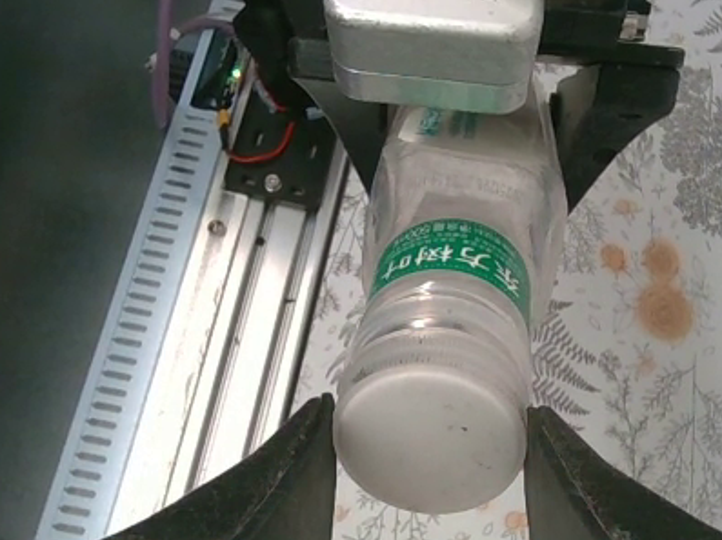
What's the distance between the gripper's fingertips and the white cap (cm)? 1.1 cm.
